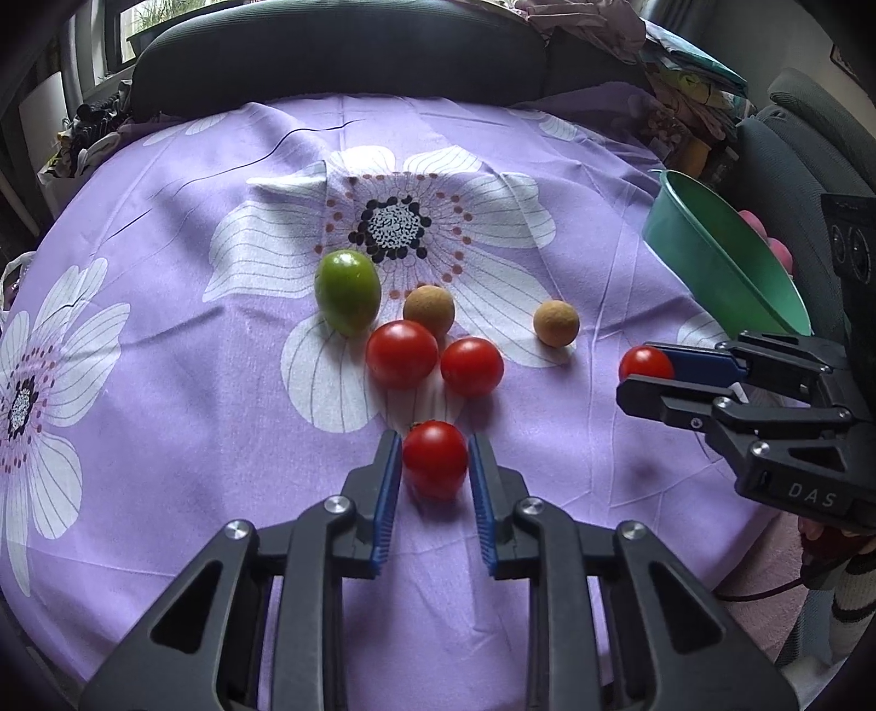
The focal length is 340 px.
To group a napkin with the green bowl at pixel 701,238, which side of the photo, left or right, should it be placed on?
Right.
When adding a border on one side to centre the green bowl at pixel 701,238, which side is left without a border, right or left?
Left.
